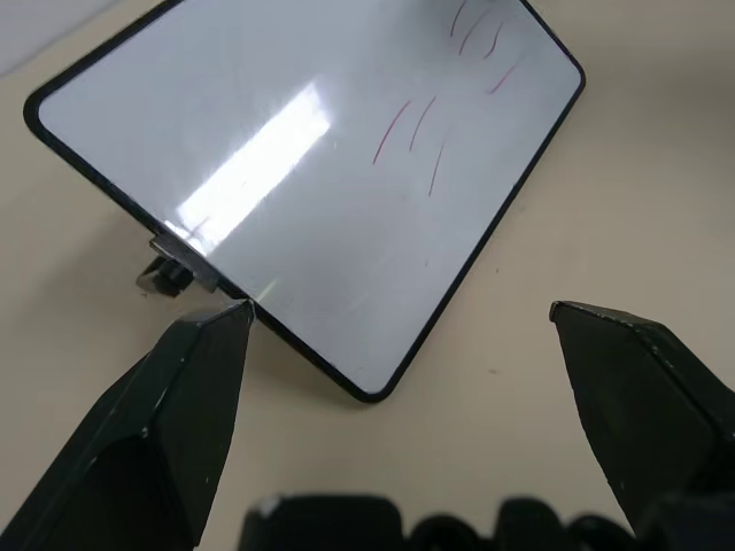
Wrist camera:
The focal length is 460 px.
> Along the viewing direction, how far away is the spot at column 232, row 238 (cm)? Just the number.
20.3
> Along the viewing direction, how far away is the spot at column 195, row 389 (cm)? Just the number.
6.9
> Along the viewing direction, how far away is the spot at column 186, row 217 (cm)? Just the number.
19.6
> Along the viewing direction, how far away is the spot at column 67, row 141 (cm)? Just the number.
18.0
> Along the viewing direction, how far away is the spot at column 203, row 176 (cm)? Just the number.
20.1
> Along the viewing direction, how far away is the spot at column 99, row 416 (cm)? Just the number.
6.1
